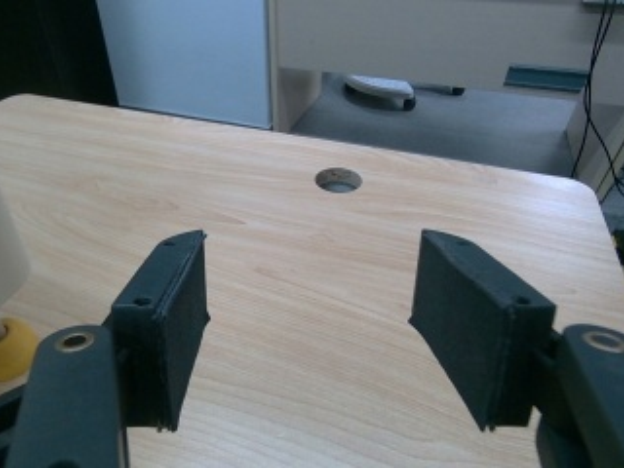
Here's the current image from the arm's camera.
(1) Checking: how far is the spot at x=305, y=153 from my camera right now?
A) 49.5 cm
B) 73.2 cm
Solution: A) 49.5 cm
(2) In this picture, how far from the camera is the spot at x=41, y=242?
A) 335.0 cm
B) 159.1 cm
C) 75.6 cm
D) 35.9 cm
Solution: D) 35.9 cm
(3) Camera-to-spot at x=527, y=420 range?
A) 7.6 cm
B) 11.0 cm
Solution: A) 7.6 cm
